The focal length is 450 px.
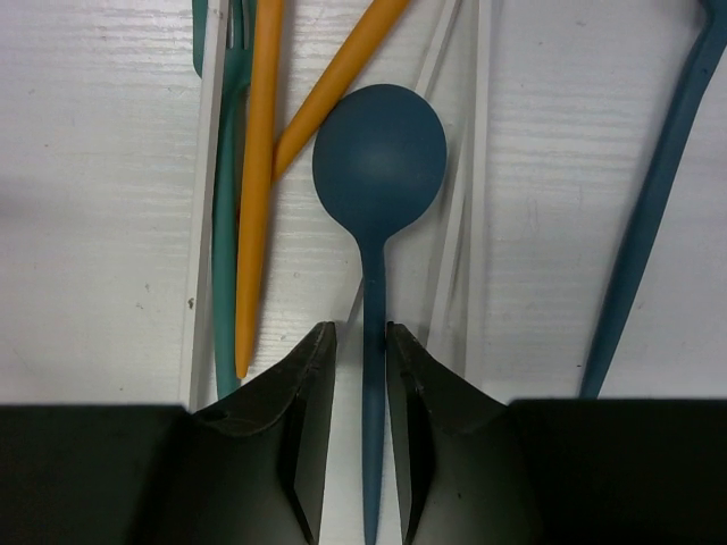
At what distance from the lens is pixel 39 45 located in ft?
0.45

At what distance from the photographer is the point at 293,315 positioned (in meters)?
0.16

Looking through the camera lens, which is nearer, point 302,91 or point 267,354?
point 302,91

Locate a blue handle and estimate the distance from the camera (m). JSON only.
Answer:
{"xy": [659, 204], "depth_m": 0.137}

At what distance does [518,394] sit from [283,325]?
87 mm

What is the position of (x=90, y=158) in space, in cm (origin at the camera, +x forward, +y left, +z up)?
(14.6, 8.9, 3.7)

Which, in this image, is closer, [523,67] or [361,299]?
[523,67]

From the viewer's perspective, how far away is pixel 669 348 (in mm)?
152

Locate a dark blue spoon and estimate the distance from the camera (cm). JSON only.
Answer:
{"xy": [381, 159], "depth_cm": 12.7}

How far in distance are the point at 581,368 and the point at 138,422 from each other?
15.6 cm

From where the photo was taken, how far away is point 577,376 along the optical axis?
6.16 inches

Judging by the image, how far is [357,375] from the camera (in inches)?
6.34

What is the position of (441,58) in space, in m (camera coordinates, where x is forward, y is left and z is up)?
(0.133, -0.024, 0.063)

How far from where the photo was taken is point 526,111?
0.444ft

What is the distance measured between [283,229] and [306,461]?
0.08m

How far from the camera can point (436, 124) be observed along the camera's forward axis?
0.420 feet

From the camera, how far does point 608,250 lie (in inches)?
5.69

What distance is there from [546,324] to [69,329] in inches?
6.75

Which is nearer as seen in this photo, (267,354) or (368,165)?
(368,165)

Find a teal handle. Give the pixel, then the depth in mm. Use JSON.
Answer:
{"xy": [228, 170], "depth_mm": 143}
